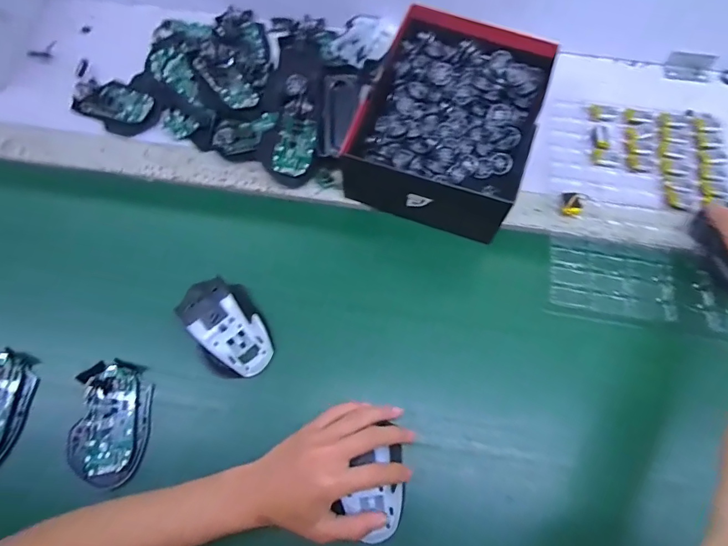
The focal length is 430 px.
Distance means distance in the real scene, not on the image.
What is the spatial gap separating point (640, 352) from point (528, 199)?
20.9cm

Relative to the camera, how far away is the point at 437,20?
1.711 ft

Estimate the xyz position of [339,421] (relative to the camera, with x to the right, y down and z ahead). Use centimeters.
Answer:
(-2.2, 13.5, 39.1)

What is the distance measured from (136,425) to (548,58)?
0.608 metres

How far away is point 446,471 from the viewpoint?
1.369 ft

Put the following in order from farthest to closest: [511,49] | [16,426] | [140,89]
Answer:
[140,89], [511,49], [16,426]

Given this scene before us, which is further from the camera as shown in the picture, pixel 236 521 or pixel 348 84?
pixel 348 84

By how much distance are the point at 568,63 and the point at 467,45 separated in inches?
6.65

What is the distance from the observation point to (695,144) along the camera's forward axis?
551 mm

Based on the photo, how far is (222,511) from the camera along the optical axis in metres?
0.364

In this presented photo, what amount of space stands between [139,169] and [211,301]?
22.2 centimetres

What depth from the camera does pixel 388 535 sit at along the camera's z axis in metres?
0.386

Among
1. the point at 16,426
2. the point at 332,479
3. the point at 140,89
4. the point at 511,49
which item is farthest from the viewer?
the point at 140,89

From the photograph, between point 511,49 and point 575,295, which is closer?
point 575,295

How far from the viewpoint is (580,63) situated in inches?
23.78

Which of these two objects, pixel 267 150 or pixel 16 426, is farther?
pixel 267 150

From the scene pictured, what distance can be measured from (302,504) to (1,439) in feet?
1.005

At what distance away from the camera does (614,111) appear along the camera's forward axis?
1.872 feet

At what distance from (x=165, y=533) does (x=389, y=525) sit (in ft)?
0.625

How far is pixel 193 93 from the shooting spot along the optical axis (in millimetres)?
552

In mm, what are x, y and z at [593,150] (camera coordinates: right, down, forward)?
(290, -155, 545)

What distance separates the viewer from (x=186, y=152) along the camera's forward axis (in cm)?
54.9

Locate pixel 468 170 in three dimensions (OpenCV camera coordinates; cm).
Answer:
(12.9, -12.6, 52.8)
